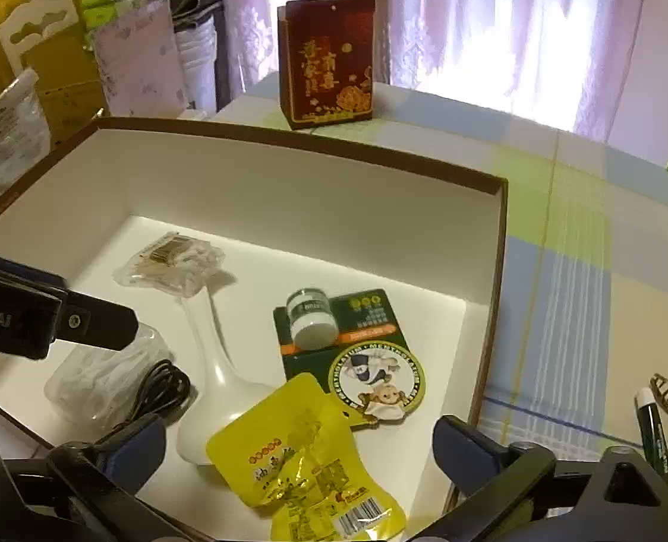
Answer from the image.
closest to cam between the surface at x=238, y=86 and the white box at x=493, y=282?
white box at x=493, y=282
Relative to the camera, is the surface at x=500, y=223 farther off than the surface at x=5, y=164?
No
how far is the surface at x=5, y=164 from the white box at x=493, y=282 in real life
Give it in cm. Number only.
111.8
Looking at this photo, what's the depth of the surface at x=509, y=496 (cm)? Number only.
6.9
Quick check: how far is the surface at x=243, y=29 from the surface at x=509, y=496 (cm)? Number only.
173.2
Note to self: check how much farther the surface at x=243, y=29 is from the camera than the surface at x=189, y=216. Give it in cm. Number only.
107.8
